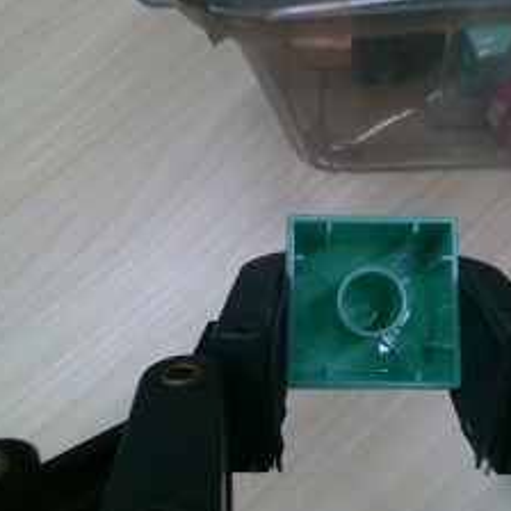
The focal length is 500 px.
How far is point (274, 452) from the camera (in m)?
0.08
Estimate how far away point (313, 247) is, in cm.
10.1
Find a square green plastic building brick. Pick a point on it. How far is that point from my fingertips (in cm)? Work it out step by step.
Where the fingertips would meet: at (365, 304), depth ≈ 11.4 cm
Square green plastic building brick: at (354, 334), depth ≈ 9.6 cm
Forward = object depth - fingertip depth = 9.6 - 11.4 = -1.8 cm
Right of the fingertips ≈ -0.4 cm
Down from the fingertips ≈ 0.5 cm
Total distance = sqrt(forward^2 + right^2 + down^2) = sqrt((-1.8)^2 + (-0.4)^2 + 0.5^2) = 1.9 cm
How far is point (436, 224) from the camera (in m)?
0.09
